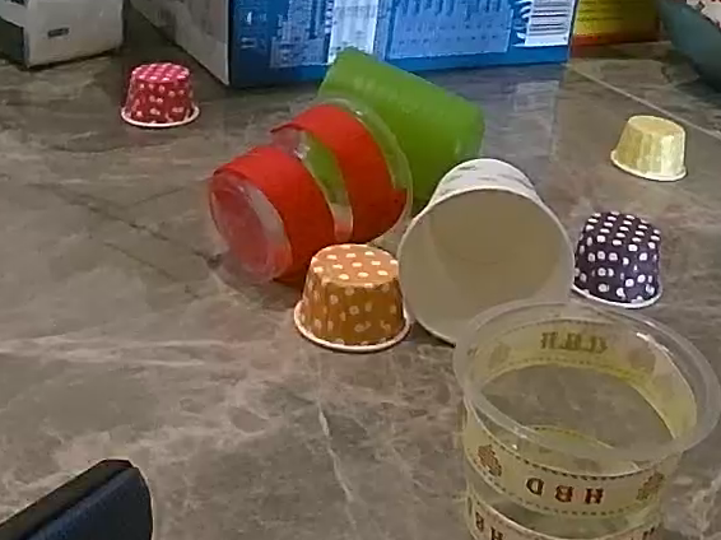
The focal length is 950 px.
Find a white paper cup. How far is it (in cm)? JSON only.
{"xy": [487, 247], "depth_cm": 38.8}
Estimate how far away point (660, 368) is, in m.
0.284
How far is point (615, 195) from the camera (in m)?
0.571
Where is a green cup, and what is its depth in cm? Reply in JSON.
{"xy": [437, 126], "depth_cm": 49.0}
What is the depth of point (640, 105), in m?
0.739
